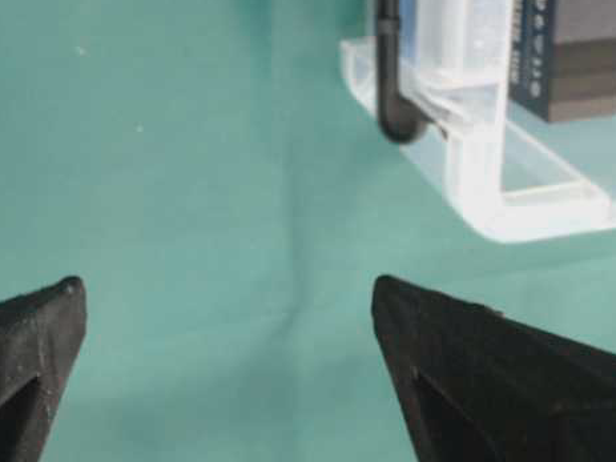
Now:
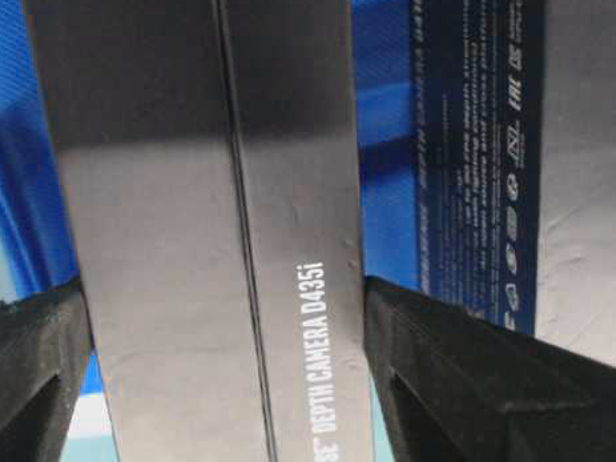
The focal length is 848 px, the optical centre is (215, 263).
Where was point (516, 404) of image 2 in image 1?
on the gripper
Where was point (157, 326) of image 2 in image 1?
out of view
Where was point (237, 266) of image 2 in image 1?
out of view
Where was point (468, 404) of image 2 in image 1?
on the gripper
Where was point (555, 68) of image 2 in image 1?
out of view
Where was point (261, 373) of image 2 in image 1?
out of view
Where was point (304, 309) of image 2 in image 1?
out of view
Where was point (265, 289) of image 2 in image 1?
out of view
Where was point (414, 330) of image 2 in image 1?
on the gripper
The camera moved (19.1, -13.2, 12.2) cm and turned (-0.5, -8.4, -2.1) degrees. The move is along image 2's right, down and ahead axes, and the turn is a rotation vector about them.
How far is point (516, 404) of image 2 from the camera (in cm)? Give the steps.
Same point in image 1: it moves with the camera, so can't triangulate
Estimated depth ≈ 9.4 cm
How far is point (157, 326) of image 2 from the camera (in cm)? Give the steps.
Same point in image 1: out of view, so can't triangulate
Estimated depth ≈ 15.1 cm
